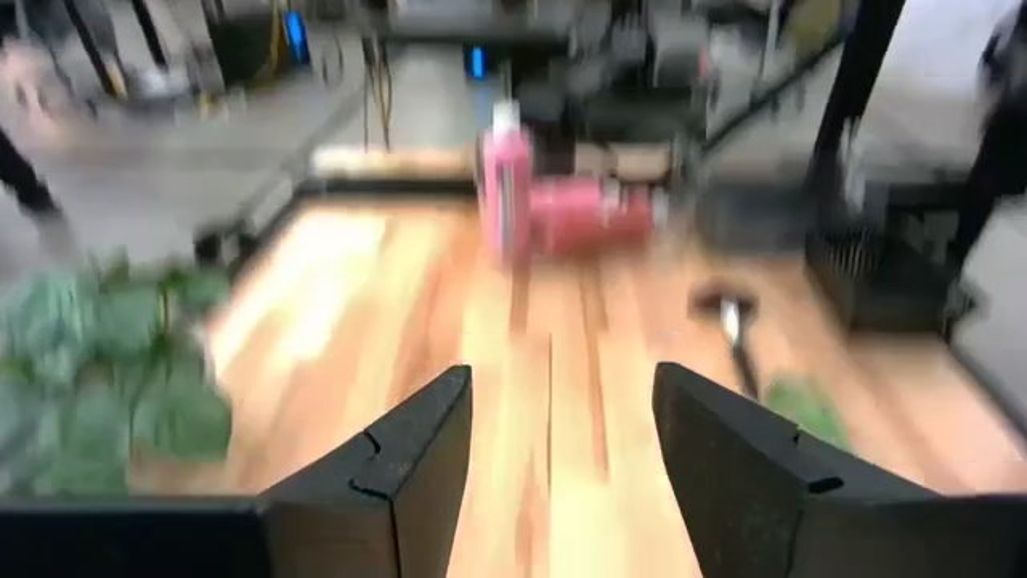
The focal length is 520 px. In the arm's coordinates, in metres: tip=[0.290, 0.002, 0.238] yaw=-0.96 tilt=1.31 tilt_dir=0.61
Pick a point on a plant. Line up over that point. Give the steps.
Plant: at (113, 400)
Spot straight below the gripper: below the picture
Offset right in the picture ≈ -0.284 m
Offset up in the picture ≈ 0.160 m
Picture right, in the arm's axes = (cos(yaw), sin(yaw)) = (cos(-0.96), sin(-0.96)) = (0.574, -0.819)
Picture up, in the arm's axes = (-sin(yaw), cos(yaw)) = (0.819, 0.574)
Move = offset right × picture right + offset up × picture up = -0.284 × (0.574, -0.819) + 0.160 × (0.819, 0.574) = (-0.032, 0.324) m
Target = tip + move = (0.290, 0.002) + (-0.032, 0.324) = (0.258, 0.326) m
Distance to move = √((-0.032)² + 0.324²) = 0.326 m
Lined up already (within 0.02 m)? 0.326 ≥ 0.02, so no
